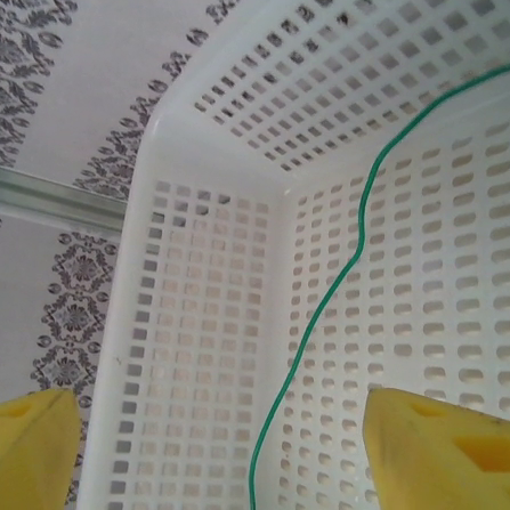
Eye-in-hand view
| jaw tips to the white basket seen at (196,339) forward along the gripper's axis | 15.5 cm |
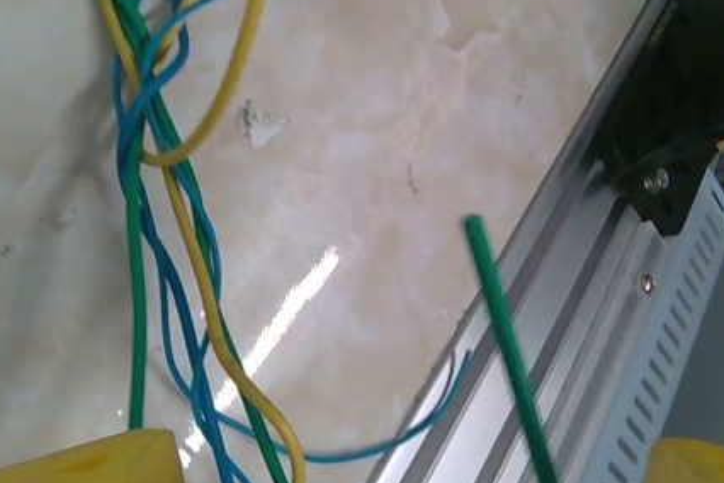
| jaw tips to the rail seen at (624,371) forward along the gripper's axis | 17.5 cm |
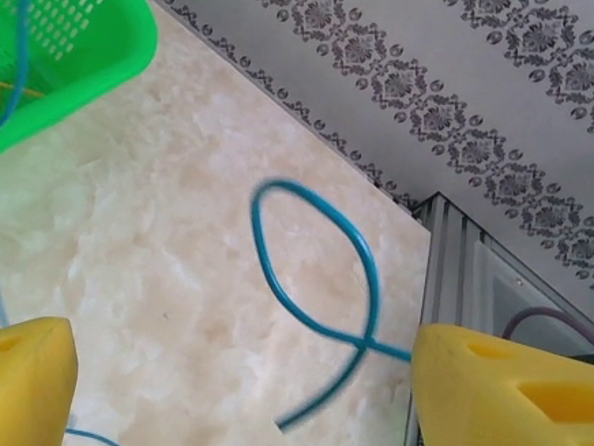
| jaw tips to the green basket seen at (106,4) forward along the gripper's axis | 31.9 cm |
